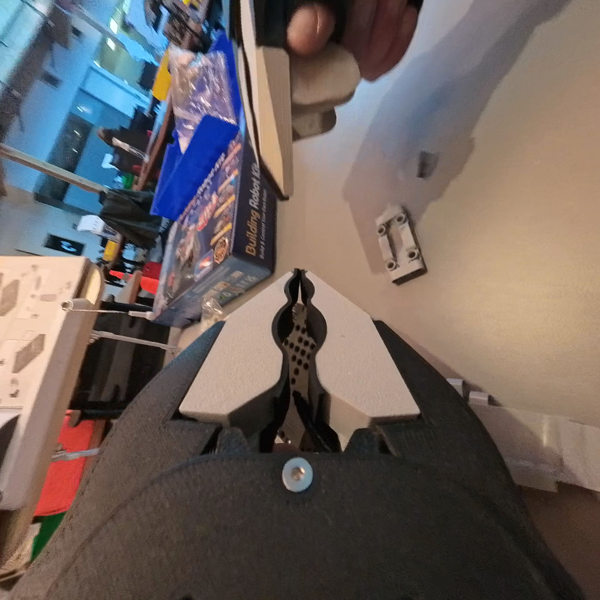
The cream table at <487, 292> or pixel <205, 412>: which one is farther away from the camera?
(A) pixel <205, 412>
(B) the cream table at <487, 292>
B
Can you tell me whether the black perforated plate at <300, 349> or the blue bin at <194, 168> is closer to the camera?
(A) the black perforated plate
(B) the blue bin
A
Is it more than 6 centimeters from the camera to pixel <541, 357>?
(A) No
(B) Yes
B
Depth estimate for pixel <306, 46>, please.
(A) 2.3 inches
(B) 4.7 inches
B
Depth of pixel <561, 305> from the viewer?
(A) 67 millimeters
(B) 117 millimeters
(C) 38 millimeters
B
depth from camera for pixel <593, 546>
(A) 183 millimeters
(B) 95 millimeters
B
